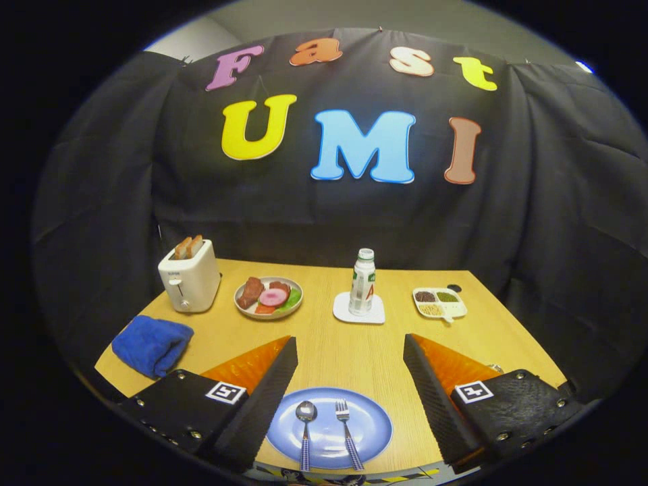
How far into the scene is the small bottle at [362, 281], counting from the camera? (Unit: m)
0.524
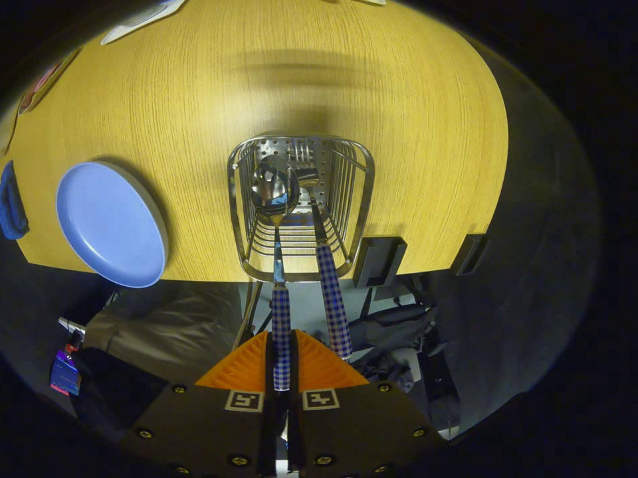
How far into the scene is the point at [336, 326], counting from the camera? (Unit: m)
0.123
